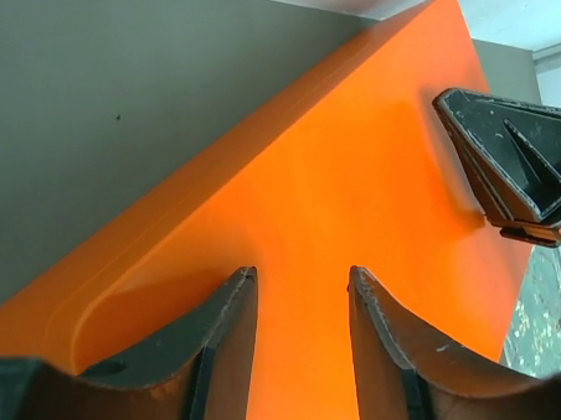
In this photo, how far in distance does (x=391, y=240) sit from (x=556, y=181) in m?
0.100

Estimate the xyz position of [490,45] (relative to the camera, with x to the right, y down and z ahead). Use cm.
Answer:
(24.6, -19.3, 55.7)

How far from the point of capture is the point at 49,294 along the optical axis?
138 millimetres

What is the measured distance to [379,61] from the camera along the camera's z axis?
233mm

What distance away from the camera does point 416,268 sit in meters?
0.224

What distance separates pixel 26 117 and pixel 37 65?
21 mm

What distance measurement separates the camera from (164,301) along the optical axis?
0.132m

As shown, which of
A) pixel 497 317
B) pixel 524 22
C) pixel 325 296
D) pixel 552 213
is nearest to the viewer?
pixel 325 296

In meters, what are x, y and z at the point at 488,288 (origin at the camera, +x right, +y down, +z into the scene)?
(0.121, 0.046, 0.278)

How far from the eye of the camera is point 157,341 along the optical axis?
8.8 centimetres

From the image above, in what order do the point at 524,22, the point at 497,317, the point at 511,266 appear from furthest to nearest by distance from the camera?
the point at 524,22 → the point at 511,266 → the point at 497,317

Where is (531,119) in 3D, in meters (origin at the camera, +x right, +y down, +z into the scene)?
(0.132, -0.048, 0.249)

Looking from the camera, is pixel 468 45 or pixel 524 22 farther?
pixel 524 22

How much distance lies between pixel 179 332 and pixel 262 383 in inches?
2.63

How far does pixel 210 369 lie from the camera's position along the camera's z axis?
7.9 centimetres

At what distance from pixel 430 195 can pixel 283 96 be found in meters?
0.092

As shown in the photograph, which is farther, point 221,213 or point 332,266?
point 332,266

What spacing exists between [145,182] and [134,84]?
42 mm

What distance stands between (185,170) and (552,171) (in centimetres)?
18.2

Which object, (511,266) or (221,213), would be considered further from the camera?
(511,266)

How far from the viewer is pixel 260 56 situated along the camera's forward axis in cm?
26.8

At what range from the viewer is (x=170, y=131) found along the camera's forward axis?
0.720ft

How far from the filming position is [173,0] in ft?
0.755
